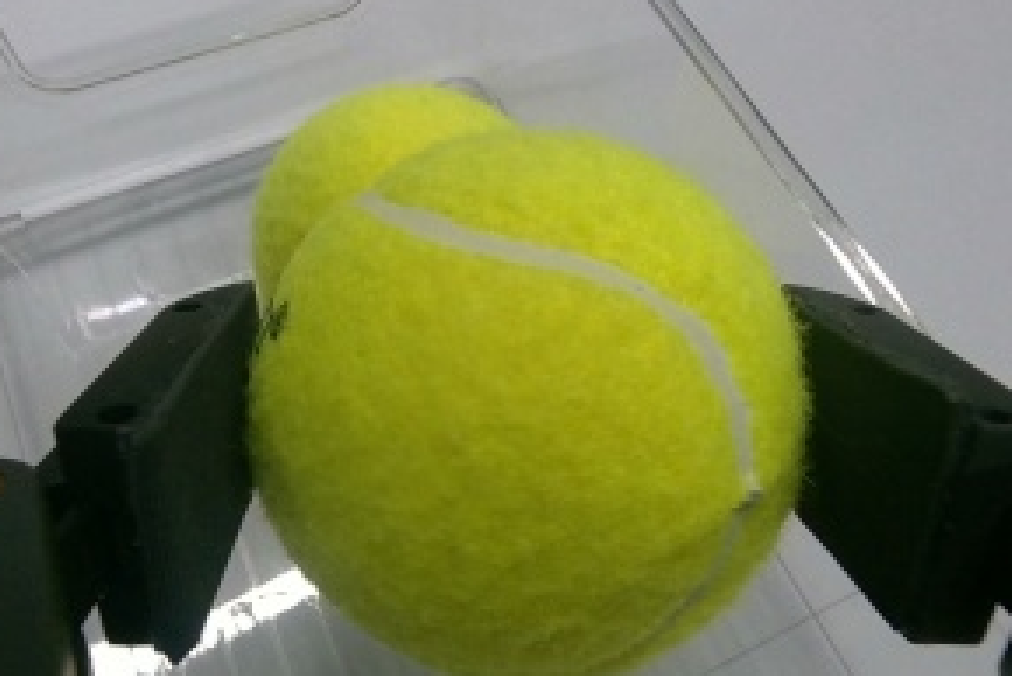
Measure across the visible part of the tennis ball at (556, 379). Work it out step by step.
Physical size ≈ 5.2 cm
Opposite edges: (336, 600), (724, 212)
Size in the image = sqrt((724 - 336)^2 + (600 - 212)^2) = 549 px
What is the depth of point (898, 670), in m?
0.169
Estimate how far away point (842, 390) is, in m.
0.091
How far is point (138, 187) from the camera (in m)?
0.211
